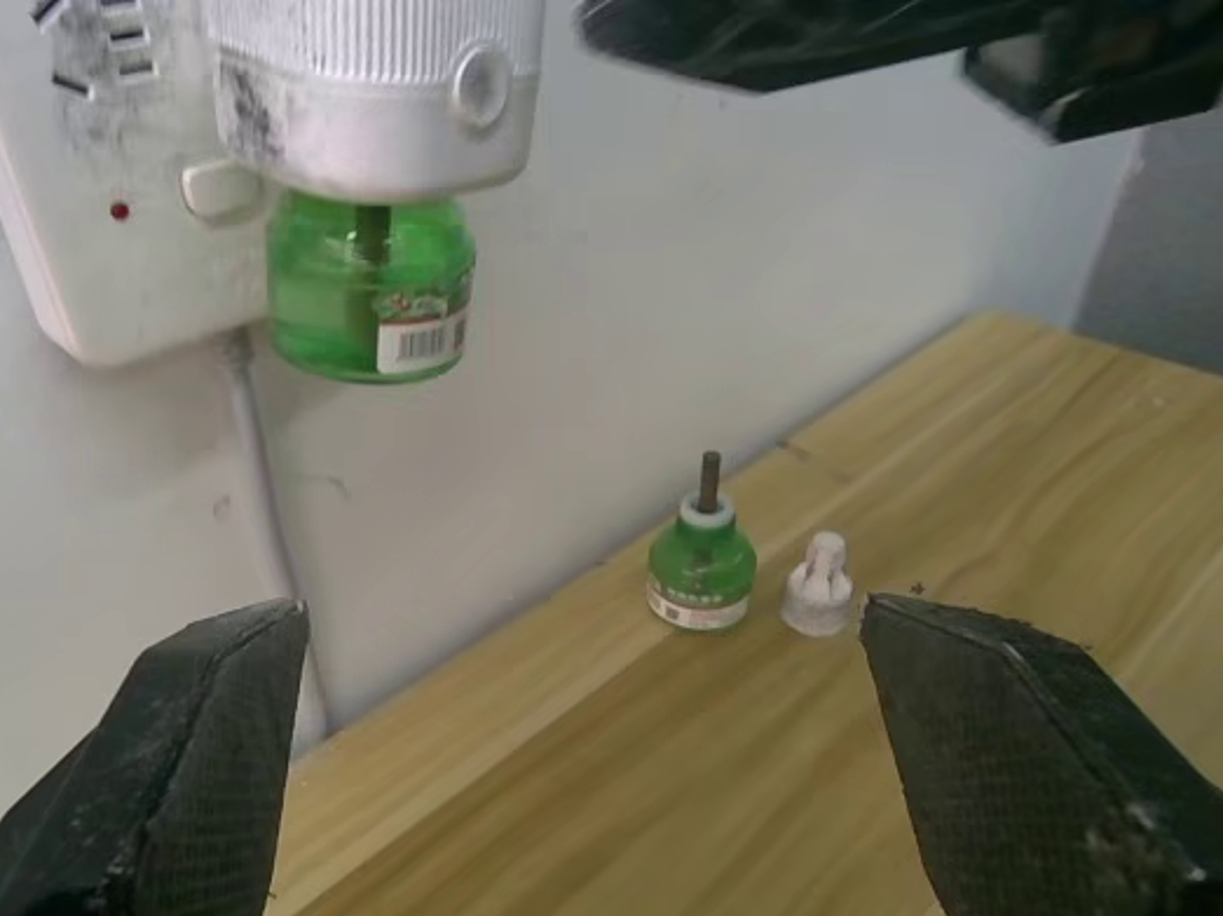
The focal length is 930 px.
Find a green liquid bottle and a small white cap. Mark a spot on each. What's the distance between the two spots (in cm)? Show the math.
Green liquid bottle: pixel (366, 284), depth ≈ 17.9 cm
Small white cap: pixel (821, 584), depth ≈ 37.0 cm
Offset across the image ≈ 16.5 cm
Depth offset = 37.0 - 17.9 = 19.1 cm
Distance = sqrt(offset across the image^2 + depth offset^2) = sqrt(16.5^2 + 19.1^2) = 25.2 cm
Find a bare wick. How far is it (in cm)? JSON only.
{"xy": [711, 481], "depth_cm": 35.9}
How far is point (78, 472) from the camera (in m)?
0.25
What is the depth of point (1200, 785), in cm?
6.5
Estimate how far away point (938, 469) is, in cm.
45.3
